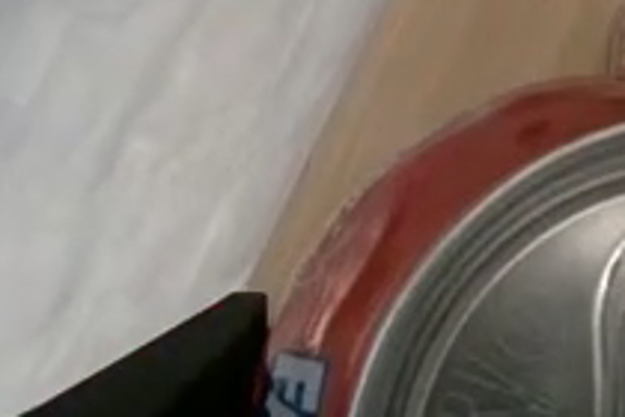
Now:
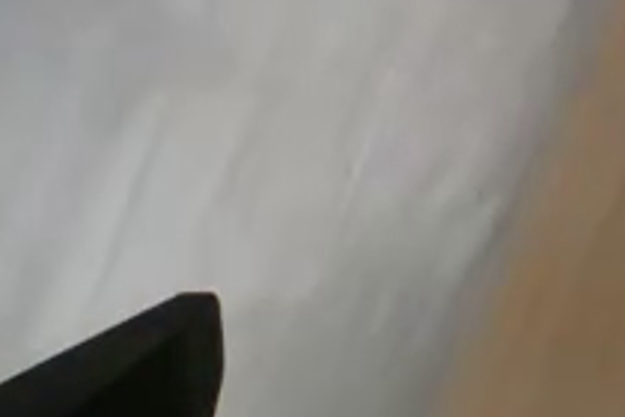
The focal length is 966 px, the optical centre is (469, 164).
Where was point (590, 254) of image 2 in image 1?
hidden
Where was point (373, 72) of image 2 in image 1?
[109, 132]
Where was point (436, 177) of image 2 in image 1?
[170, 247]
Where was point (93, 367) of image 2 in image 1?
on the gripper
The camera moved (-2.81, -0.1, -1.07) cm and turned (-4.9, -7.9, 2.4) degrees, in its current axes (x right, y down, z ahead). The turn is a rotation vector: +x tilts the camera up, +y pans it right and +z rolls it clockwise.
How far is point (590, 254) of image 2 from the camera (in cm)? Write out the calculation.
Match in image 1: hidden, so can't triangulate
Depth by eye ≈ 19.8 cm
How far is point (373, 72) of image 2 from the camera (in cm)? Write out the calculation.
Match in image 1: (109, 132)
Lens distortion: small
Without the rotation = (109, 132) rotated by (4.9, 7.9, -2.4) degrees = (250, 64)
Parallax in x = 250 − 373 = -123 px
Pixels from centre = 250 − 469 = -219 px
Depth = (focal length × move right − pixels from centre × move ahead) ÷ parallax = (966 × (-2.81) − (-219) × (-1.07)) ÷ (-123) = (-2714.46 − 234.33) ÷ (-123) = -2948.79 ÷ (-123) = 24.0 cm
